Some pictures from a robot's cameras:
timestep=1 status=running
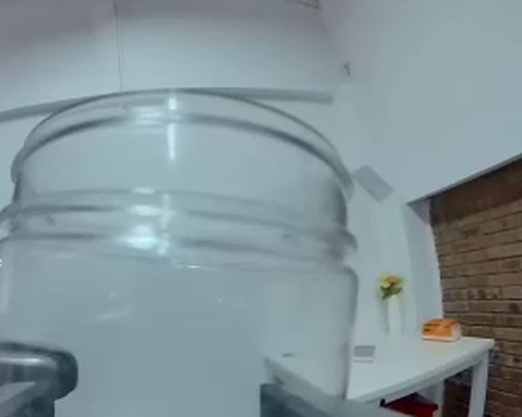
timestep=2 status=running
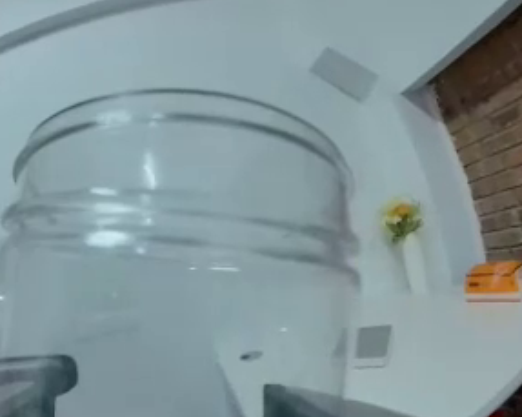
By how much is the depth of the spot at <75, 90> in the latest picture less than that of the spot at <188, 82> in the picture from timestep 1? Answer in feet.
2.0 feet.
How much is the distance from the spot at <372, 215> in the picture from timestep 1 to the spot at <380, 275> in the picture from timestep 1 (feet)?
1.1 feet.
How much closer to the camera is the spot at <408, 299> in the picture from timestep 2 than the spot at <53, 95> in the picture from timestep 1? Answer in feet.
0.8 feet.
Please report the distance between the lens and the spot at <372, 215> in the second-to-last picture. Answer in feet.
5.4 feet.
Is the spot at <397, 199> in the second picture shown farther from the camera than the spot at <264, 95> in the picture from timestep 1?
No.
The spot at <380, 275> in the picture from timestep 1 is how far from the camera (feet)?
5.0 feet.
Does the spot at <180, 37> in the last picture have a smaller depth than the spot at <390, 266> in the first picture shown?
Yes.
